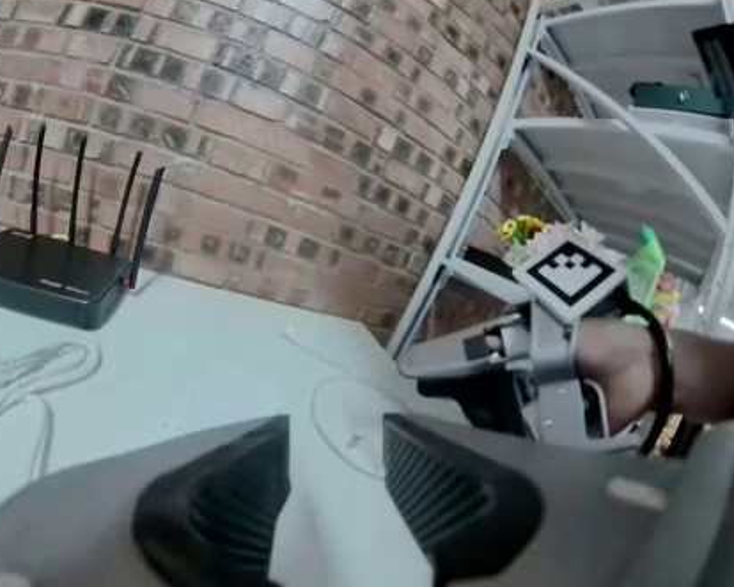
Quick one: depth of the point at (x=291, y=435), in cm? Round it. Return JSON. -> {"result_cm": 28}
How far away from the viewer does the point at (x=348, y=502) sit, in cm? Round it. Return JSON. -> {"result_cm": 23}
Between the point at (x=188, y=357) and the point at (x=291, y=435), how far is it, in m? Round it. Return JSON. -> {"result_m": 0.17}
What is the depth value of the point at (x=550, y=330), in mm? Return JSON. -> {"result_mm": 167}
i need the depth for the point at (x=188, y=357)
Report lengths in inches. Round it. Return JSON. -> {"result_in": 12}
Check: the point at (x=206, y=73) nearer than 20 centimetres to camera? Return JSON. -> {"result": false}
